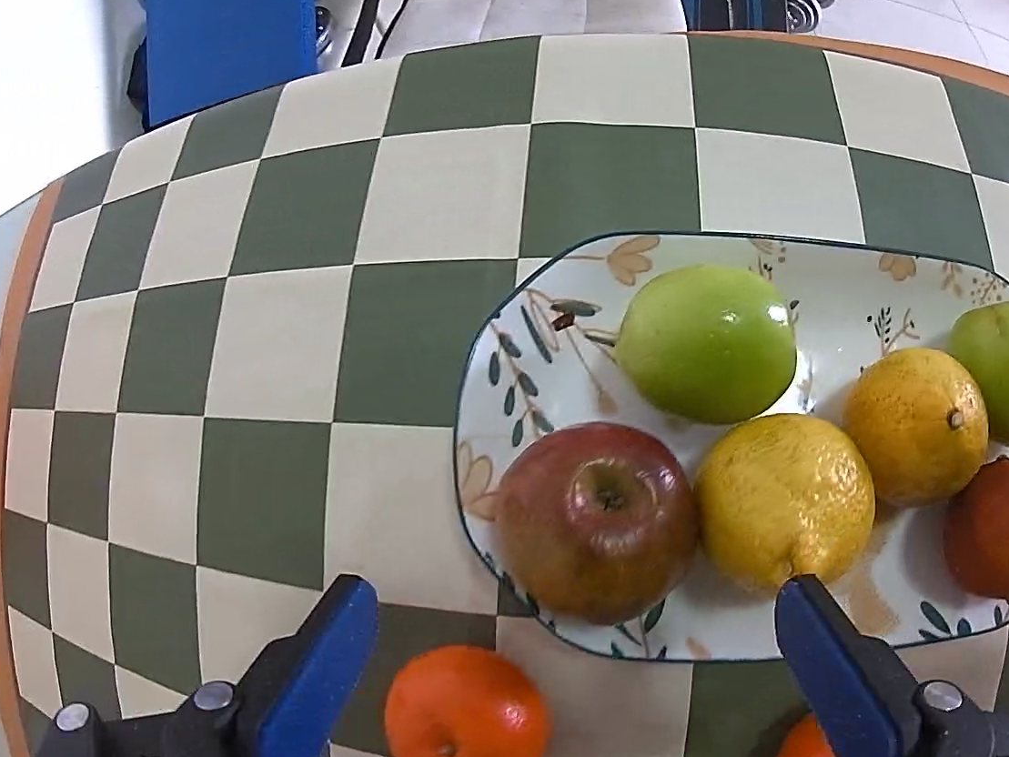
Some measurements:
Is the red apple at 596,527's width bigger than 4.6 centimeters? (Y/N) Y
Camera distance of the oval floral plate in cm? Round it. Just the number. 21
